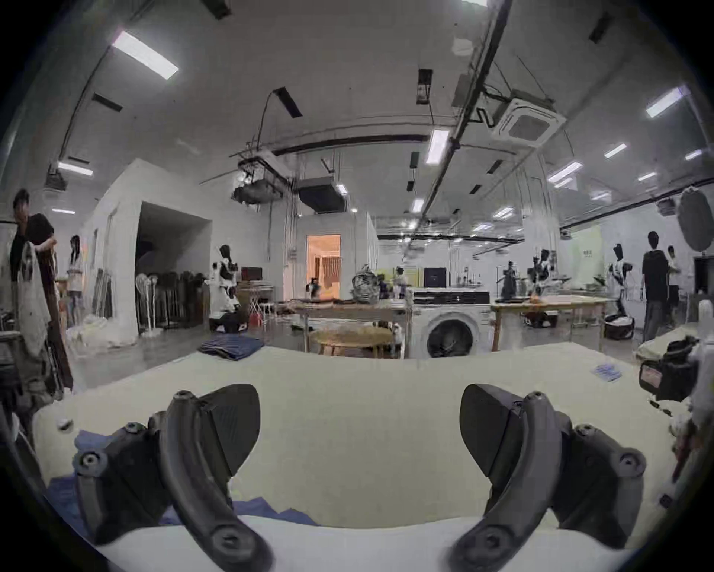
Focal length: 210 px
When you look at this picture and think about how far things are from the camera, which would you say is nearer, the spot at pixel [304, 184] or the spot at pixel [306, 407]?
It's the spot at pixel [306, 407].
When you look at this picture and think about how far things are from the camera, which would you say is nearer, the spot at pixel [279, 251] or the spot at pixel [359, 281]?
It's the spot at pixel [359, 281].
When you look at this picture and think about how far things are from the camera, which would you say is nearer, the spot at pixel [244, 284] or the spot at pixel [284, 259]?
It's the spot at pixel [244, 284].
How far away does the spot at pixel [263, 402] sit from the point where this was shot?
Close to 0.5m.
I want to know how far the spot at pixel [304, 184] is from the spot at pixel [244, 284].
I'd say 3.0m.
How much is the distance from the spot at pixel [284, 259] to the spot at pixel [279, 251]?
Approximately 0.3m.
